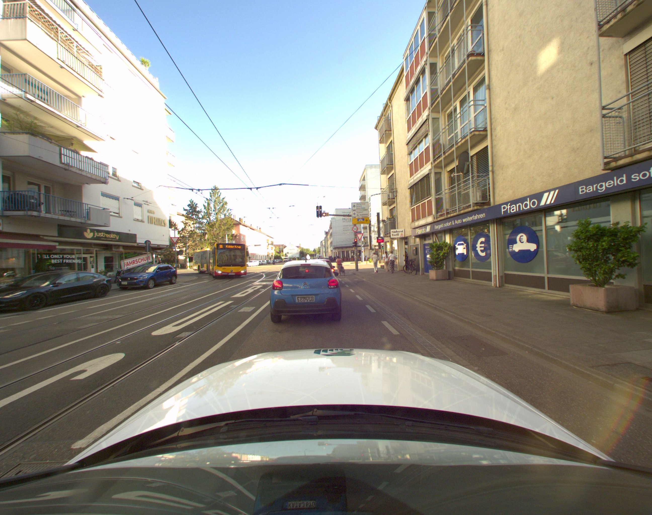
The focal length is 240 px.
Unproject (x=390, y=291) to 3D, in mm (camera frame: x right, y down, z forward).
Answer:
(2603, 1491, 10565)

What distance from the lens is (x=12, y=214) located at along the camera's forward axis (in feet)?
38.0

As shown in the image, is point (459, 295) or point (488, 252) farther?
point (488, 252)

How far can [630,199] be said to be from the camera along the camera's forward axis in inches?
203

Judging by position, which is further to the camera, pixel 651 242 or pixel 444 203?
pixel 444 203

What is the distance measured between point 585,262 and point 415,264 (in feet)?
37.5

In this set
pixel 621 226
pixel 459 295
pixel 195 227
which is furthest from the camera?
pixel 195 227

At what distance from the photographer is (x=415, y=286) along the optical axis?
10518 mm

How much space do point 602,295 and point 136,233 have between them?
26.6 metres

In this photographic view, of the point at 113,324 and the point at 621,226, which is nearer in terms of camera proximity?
the point at 621,226

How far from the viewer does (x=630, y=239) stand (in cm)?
497

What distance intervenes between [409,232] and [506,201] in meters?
8.83

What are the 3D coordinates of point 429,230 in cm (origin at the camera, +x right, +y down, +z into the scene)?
(533, -135, 1314)

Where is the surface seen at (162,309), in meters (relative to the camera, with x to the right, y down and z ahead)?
(-5.59, 1.74, 8.11)

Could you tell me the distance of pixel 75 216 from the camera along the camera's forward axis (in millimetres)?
15647

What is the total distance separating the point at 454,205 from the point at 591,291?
239 inches

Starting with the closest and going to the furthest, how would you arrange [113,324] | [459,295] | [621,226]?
[621,226] < [113,324] < [459,295]

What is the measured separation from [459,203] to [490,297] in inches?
180

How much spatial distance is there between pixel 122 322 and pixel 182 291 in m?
6.90

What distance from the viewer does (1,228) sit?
37.9ft

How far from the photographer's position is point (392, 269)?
1813 centimetres

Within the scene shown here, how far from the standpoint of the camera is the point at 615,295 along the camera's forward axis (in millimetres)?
4955

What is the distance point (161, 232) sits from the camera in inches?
926
